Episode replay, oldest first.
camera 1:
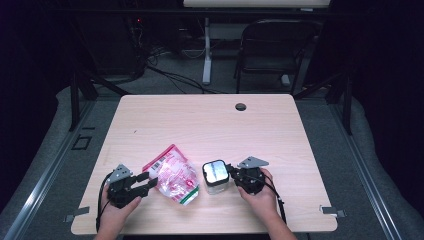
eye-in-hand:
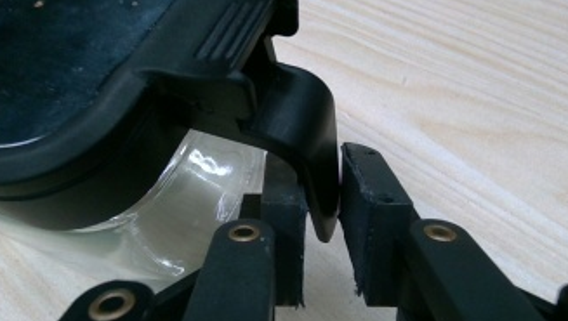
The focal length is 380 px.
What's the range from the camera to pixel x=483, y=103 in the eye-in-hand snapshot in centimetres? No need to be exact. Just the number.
16

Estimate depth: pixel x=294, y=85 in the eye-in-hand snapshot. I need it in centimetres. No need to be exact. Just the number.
8

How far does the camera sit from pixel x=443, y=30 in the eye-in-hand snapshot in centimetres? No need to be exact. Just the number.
19

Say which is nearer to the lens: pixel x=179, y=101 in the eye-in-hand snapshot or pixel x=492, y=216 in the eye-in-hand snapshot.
pixel x=179, y=101 in the eye-in-hand snapshot

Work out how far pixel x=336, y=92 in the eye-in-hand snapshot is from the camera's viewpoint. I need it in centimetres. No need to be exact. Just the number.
17

